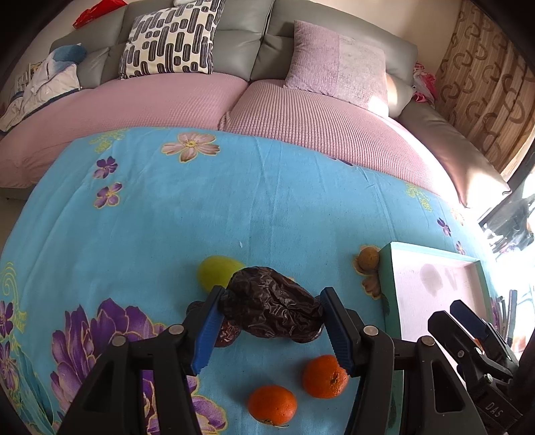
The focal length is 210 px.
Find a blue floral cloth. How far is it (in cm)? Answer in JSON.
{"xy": [108, 242], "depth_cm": 16.2}
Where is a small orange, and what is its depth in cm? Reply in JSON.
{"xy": [326, 379], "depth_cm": 12.1}
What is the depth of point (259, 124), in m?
0.367
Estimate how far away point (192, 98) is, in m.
0.387
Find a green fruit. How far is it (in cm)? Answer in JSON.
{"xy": [216, 269], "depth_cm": 15.3}
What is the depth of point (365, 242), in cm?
23.8
